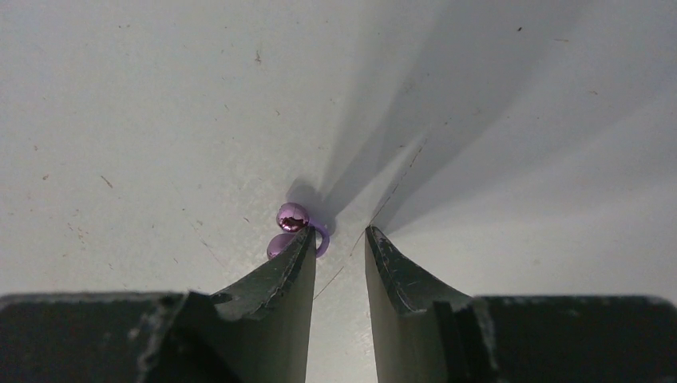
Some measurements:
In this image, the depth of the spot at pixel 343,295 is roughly 17.8cm.
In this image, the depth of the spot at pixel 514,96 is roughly 10.8cm.
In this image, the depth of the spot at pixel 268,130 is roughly 13.3cm.
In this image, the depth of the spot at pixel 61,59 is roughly 13.4cm.
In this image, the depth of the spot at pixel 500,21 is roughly 9.7cm.
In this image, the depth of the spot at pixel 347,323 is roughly 19.0cm.
